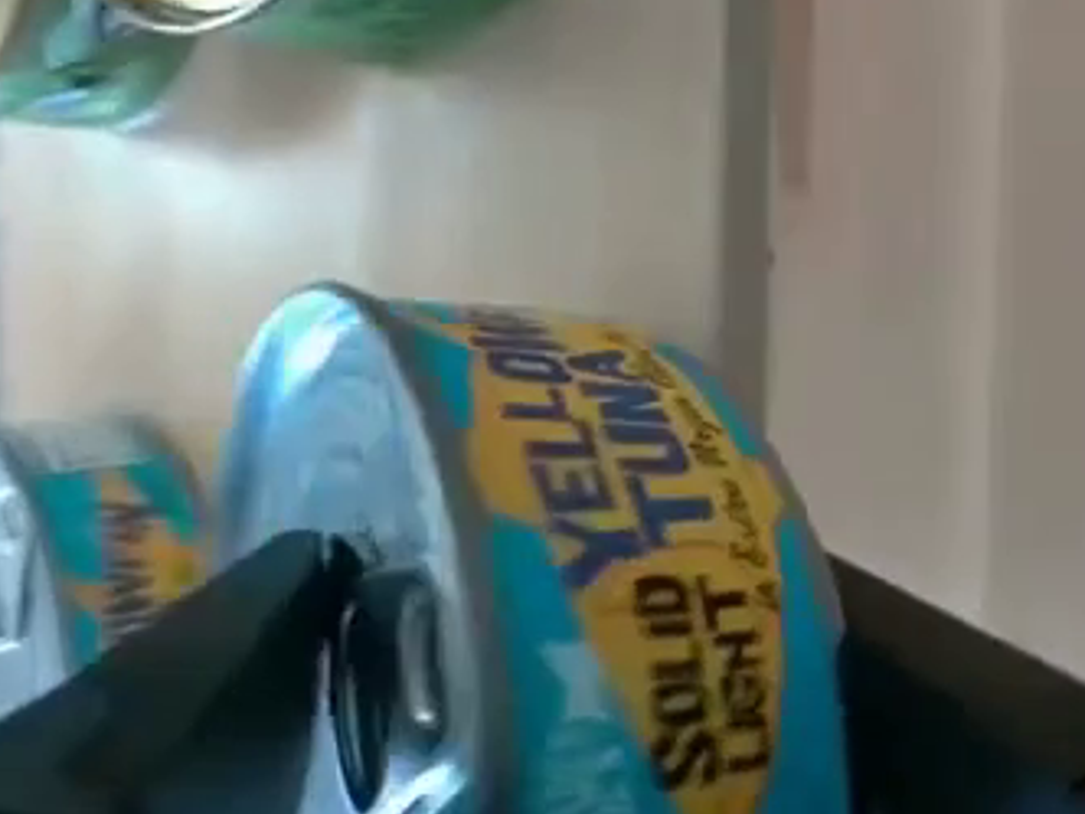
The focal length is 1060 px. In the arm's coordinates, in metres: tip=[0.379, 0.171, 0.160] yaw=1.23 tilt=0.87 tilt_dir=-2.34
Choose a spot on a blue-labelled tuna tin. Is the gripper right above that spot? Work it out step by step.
Blue-labelled tuna tin: pixel (524, 586)
Where the gripper would land: (1076, 473)
Gap right in the picture ≈ 0.023 m (measured in the arm's xy plane; from this camera angle, the point appears left of the landing spot)
Gap up in the picture ≈ 0.007 m (measured in the arm's xy plane; from this camera angle, the point appears below the landing spot)
Picture right, in the arm's axes = (cos(yaw), sin(yaw)) = (cos(1.23), sin(1.23)) = (0.334, 0.942)
Picture up, in the arm's axes = (-sin(yaw), cos(yaw)) = (-0.942, 0.334)
Move = gap right × picture right + gap up × picture up = 0.023 × (0.334, 0.942) + 0.007 × (-0.942, 0.334) = (0.001, 0.024) m
New position = tip + move = (0.379, 0.171) + (0.001, 0.024) = (0.380, 0.195) m
Length of the move = √(0.001² + 0.024²) = 0.024 m
Lined up (within 0.02 m)? 0.024 ≥ 0.02, so no
